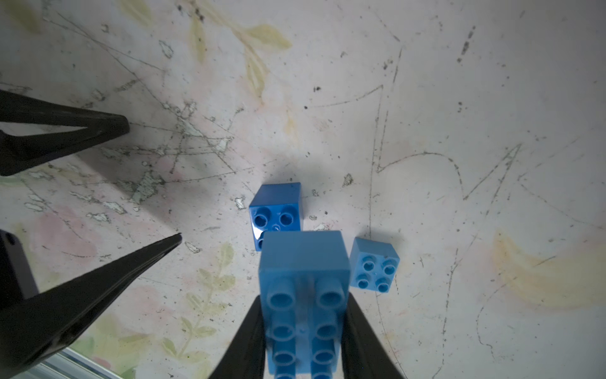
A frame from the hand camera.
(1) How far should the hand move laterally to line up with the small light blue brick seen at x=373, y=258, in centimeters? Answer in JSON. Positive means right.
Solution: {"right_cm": 5.5}
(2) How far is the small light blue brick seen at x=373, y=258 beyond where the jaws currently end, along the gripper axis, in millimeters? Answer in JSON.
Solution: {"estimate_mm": 61}
